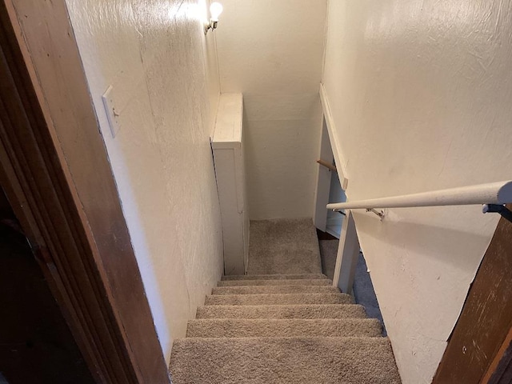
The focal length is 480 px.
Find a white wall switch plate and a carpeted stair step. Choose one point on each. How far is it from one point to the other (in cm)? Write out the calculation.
White wall switch plate: pixel (111, 110), depth ≈ 109.5 cm
Carpeted stair step: pixel (284, 328), depth ≈ 171.4 cm
Offset across the image ≈ 80.1 cm
Depth offset = 171.4 − 109.5 = 61.9 cm
Total distance = √(offset across the image² + depth offset²) = √(80.1² + 61.9²) = 101.2 cm
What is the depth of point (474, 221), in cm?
106.0
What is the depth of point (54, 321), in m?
1.039
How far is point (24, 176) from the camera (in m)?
0.889
